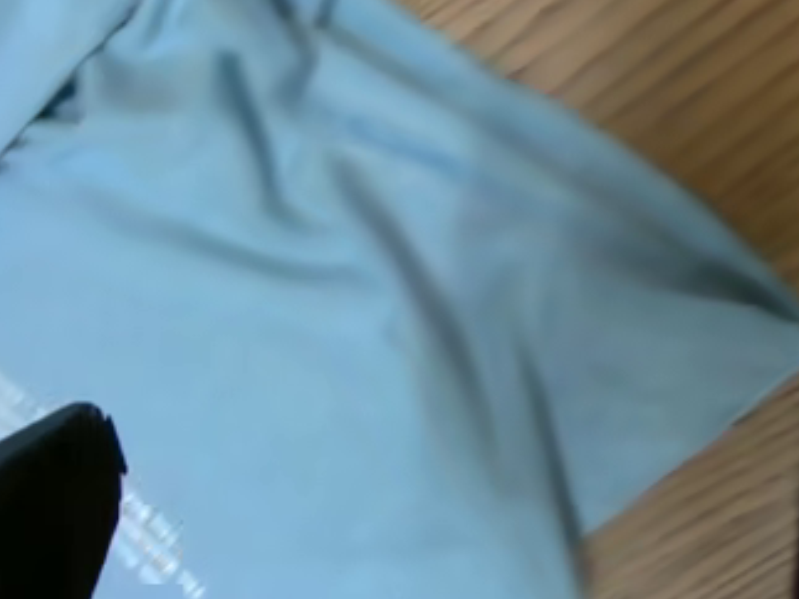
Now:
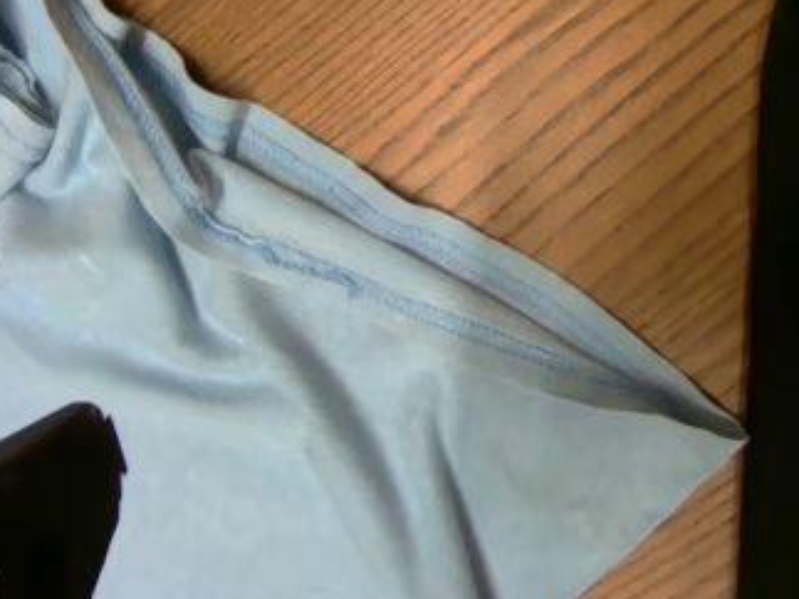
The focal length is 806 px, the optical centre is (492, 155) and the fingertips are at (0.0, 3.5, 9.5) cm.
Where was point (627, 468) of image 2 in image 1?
[710, 362]
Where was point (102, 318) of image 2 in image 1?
[183, 186]
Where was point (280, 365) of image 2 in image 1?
[365, 243]
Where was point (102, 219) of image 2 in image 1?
[188, 85]
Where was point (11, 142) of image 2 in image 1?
[96, 1]
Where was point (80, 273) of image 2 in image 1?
[162, 139]
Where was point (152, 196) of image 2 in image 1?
[244, 64]
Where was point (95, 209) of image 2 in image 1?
[181, 75]
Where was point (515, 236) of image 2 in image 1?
[612, 124]
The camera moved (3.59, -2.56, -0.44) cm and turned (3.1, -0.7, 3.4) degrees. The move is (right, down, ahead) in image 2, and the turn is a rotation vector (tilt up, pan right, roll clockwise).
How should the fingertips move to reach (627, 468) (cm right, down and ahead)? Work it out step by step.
In image 1: (710, 362)
Lens distortion: small
With the camera's turn undone = (710, 362) rotated by (-3.1, 0.7, -3.4) degrees = (737, 396)
Parallax in x = 737 - 627 = 110 px
Pixels from centre = 737 - 492 = 245 px
Depth = (focal length * move right - pixels from centre * move ahead) / parallax = (806 * 3.59 - 245 * (-0.44)) / 110 = (2893.54 - (-107.8)) / 110 = 3001.34 / 110 = 27.3 cm
Right of the camera = (x - centre x) * depth / focal length = (627 - 492) * 27.3 / 806 = 4.6 cm
Down from the camera = (y - centre y) * depth / focal length = (468 - 155) * 27.3 / 806 = 10.6 cm
Offset = (right, down, depth) - fingertips = (4.6, 10.6, 27.3) - (0.0, 3.5, 9.5) = (4.6, 7.1, 17.8) cm
Between the fingers? no
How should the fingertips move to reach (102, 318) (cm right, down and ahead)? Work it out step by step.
In image 1: (183, 186)
Lens distortion: small
With the camera's turn undone = (183, 186) rotated by (-3.1, 0.7, -3.4) degrees = (197, 248)
Parallax in x = 197 - 102 = 95 px
Pixels from centre = 197 - 492 = -295 px
Depth = (focal length * move right - pixels from centre * move ahead) / parallax = (806 * 3.59 - (-295) * (-0.44)) / 95 = (2893.54 - 129.8) / 95 = 2763.74 / 95 = 29.1 cm
Right of the camera = (x - centre x) * depth / focal length = (102 - 492) * 29.1 / 806 = -14.1 cm
Down from the camera = (y - centre y) * depth / focal length = (318 - 155) * 29.1 / 806 = 5.9 cm
Offset = (right, down, depth) - fingertips = (-14.1, 5.9, 29.1) - (0.0, 3.5, 9.5) = (-14.1, 2.4, 19.6) cm
Between the fingers? no
